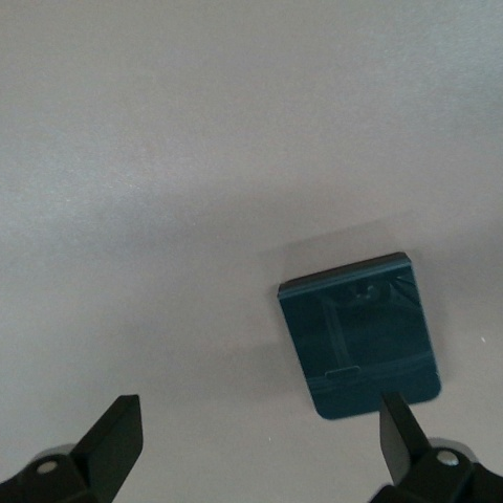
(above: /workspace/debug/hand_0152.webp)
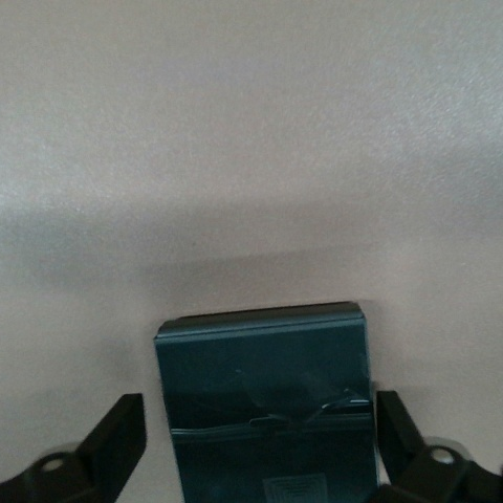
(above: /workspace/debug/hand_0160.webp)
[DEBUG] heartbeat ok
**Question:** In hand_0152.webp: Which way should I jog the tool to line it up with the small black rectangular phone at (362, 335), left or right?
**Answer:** Right

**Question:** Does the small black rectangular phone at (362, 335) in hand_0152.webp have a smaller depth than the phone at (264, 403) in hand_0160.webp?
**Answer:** No

